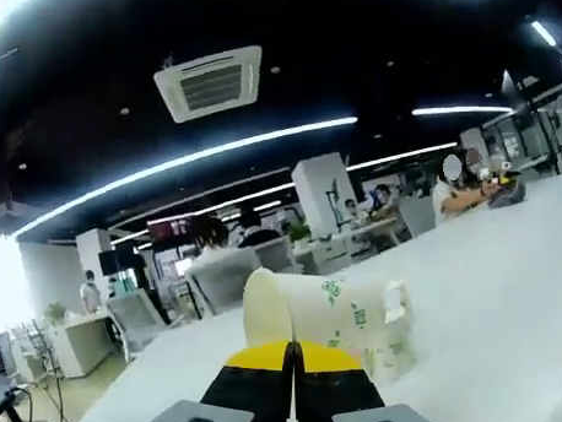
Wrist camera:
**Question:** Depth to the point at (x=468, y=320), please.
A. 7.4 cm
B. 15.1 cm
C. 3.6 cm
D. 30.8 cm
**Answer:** D

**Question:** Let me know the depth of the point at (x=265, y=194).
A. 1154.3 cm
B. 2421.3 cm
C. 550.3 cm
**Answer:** C

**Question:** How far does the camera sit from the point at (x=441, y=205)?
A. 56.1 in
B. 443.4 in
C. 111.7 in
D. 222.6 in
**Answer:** A

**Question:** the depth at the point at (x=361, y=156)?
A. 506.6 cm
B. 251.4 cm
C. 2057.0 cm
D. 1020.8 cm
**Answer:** A

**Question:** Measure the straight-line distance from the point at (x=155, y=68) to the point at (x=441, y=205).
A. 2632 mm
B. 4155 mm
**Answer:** A

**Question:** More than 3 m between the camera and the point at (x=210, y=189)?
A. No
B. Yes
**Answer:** B

